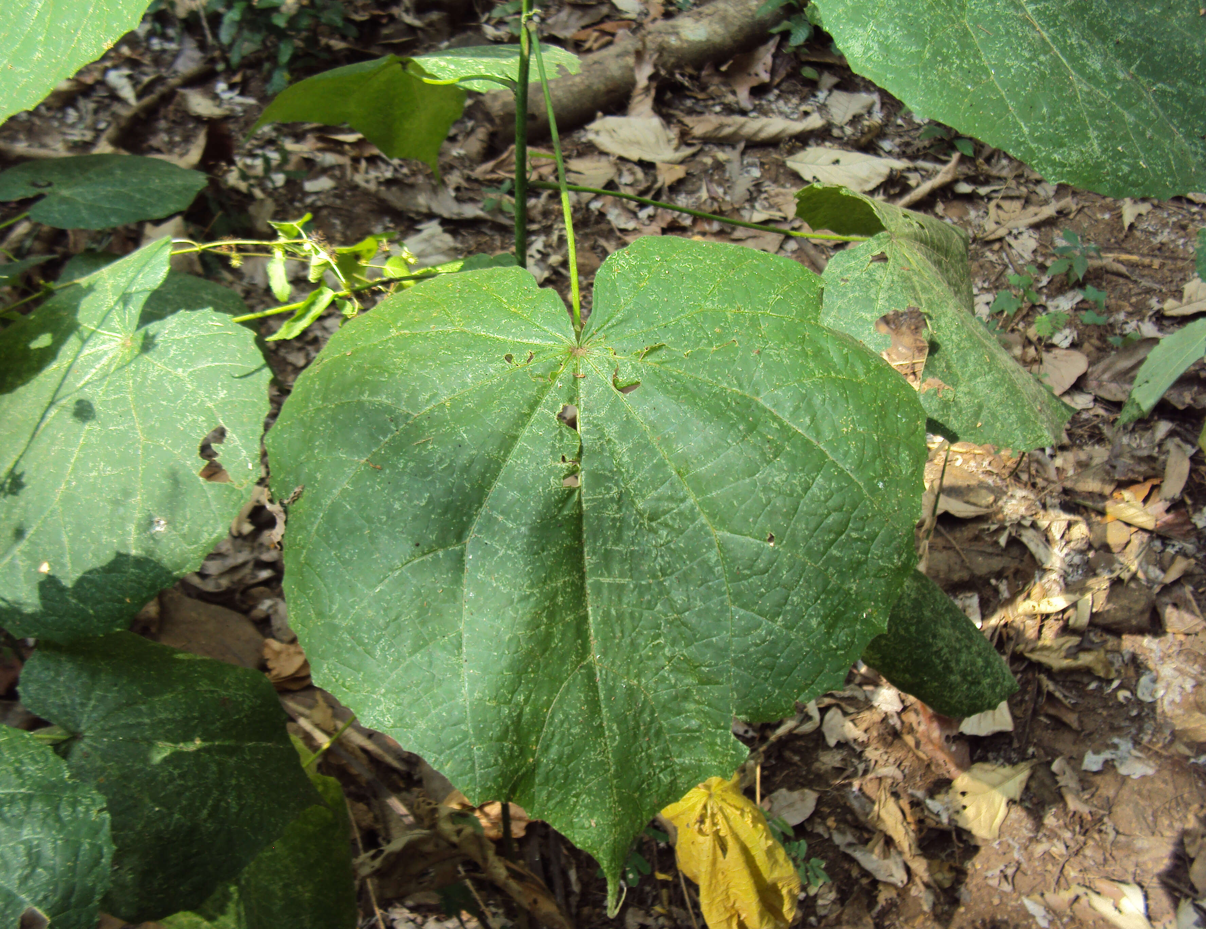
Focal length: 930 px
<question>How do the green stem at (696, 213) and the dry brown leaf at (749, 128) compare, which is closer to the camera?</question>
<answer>the green stem</answer>
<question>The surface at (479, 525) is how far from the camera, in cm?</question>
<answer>24.4 cm</answer>
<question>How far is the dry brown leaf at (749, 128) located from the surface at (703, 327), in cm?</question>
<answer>40.9 cm</answer>
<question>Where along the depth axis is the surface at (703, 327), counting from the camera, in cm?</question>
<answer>25.6 cm</answer>
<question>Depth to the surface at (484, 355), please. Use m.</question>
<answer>0.255 m</answer>
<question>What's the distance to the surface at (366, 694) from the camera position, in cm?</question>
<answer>23.4 cm</answer>
